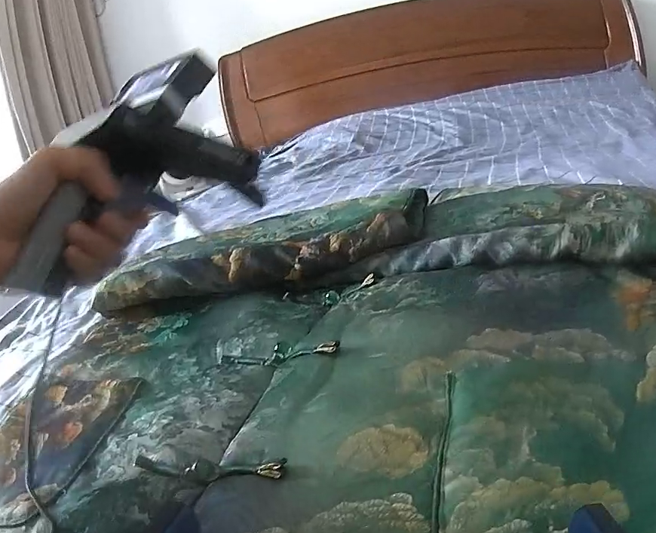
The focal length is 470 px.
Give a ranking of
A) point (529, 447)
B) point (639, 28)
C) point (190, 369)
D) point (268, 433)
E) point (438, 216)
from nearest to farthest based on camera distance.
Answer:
point (529, 447), point (268, 433), point (190, 369), point (438, 216), point (639, 28)

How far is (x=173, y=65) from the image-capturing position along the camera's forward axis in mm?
344

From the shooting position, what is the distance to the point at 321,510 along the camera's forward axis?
16.7 cm

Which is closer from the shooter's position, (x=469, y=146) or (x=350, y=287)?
(x=350, y=287)

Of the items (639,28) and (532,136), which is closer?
(532,136)

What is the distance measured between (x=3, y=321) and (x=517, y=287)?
1008 millimetres

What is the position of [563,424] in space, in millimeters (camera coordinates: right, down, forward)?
(99, 63, 169)

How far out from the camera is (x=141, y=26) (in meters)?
2.331

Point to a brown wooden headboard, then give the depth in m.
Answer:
[429,53], 1.824 m

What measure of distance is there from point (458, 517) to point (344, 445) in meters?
0.069

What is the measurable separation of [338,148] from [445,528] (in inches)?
57.65

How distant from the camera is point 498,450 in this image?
0.166 m

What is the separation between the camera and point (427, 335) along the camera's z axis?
0.268 m

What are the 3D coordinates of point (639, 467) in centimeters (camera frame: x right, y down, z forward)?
(11.9, 7.1, 13.6)

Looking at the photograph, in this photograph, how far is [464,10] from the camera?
173.6 centimetres

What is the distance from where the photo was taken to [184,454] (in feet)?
0.726

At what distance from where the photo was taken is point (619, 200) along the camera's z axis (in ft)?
1.163

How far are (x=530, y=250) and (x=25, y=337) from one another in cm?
69.7
